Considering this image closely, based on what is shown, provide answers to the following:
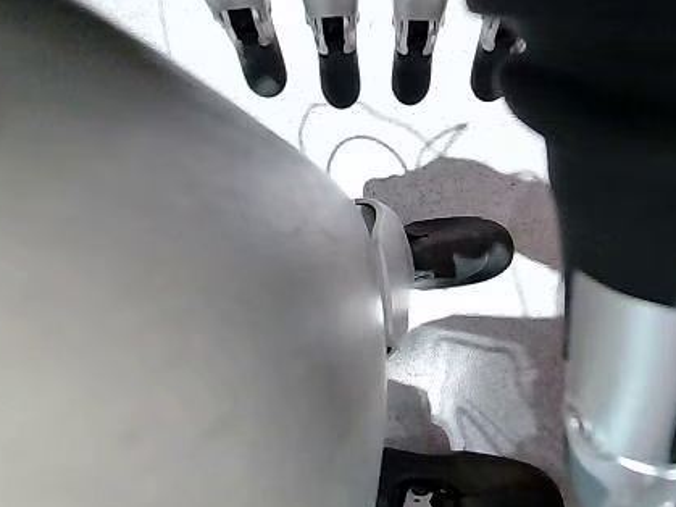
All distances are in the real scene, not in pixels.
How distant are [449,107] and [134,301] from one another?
49.6cm

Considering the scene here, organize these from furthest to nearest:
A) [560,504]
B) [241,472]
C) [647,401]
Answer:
1. [560,504]
2. [241,472]
3. [647,401]

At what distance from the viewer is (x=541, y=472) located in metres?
0.51

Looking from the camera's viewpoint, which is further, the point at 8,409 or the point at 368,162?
the point at 368,162

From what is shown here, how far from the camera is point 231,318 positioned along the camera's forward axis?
0.11 m

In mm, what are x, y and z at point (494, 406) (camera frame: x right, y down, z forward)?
(159, 155, 517)

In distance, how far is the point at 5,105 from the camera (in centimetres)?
8.1

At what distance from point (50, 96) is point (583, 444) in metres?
0.12

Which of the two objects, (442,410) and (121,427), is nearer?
(121,427)

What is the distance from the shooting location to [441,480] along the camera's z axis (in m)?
0.49

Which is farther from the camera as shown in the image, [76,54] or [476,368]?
[476,368]

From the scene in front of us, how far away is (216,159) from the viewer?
0.396 feet

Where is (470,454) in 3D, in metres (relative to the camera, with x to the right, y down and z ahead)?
(0.133, 0.202, 0.515)

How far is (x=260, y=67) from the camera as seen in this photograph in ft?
0.57

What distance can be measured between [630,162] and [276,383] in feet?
0.30

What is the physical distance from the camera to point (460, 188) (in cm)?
53.0

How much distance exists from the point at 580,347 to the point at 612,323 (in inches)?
0.43

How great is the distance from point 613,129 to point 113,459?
0.300 feet

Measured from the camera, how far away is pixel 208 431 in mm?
106

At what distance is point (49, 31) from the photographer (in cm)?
9.3

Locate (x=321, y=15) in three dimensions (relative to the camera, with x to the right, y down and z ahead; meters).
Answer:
(-0.005, -0.079, 0.164)

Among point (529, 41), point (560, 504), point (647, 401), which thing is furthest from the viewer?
point (560, 504)

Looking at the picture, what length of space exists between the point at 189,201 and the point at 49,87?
3.3 cm
